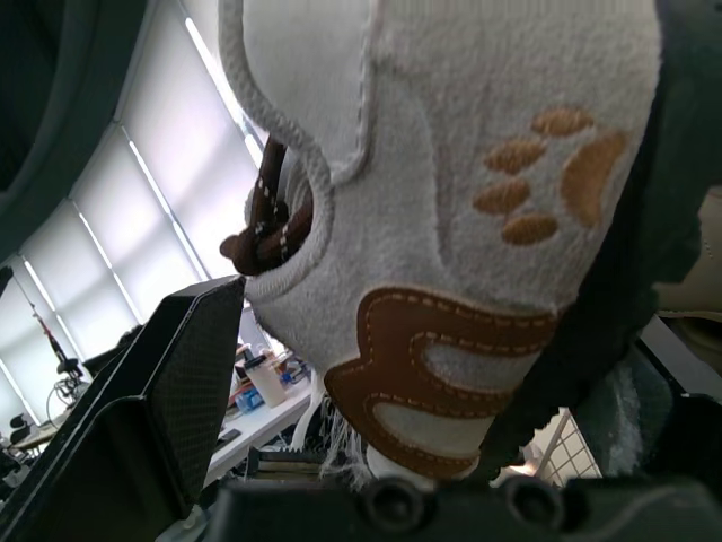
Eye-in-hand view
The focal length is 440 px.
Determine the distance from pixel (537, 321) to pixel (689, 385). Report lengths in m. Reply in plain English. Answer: Pixel (689, 385) lies at a distance from pixel (537, 321) of about 0.023 metres.
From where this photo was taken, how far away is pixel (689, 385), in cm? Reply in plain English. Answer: In this image, the depth of pixel (689, 385) is roughly 6.1 centimetres.
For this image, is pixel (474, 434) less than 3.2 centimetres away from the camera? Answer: No
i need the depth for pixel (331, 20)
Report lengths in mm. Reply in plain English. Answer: In camera coordinates, pixel (331, 20) has a depth of 62 millimetres.
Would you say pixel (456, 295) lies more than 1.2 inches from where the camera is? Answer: Yes
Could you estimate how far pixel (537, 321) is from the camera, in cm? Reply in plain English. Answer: In camera coordinates, pixel (537, 321) has a depth of 6.4 centimetres.
